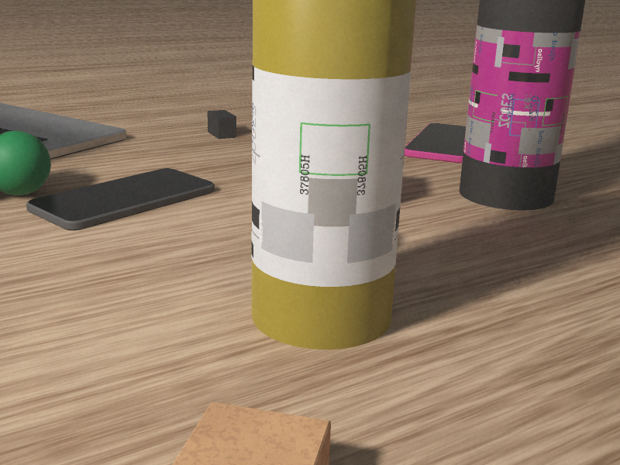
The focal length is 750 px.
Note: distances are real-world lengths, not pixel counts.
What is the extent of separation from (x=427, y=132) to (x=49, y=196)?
459 mm

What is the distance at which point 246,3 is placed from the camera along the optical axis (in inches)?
109.33

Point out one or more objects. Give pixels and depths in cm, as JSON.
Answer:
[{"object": "phone", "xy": [438, 143], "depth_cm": 86.2}]

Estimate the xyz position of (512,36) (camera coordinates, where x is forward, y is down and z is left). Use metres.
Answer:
(0.628, -0.163, -0.169)

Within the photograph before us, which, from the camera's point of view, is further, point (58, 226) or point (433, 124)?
point (433, 124)

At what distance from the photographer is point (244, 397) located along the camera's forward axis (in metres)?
0.39

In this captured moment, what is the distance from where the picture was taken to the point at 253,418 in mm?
323

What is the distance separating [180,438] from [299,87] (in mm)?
182

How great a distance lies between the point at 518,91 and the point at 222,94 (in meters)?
0.59

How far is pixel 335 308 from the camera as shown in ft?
1.40

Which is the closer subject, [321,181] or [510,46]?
[321,181]

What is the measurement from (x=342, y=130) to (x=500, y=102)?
0.31 m

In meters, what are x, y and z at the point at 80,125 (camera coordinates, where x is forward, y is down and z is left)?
(0.873, -0.123, 0.265)

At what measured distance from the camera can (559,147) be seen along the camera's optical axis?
0.67 m

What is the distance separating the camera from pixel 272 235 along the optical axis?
1.384 ft

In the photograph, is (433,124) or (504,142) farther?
(433,124)

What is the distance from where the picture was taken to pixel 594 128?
1001mm

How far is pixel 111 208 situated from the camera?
2.049 ft
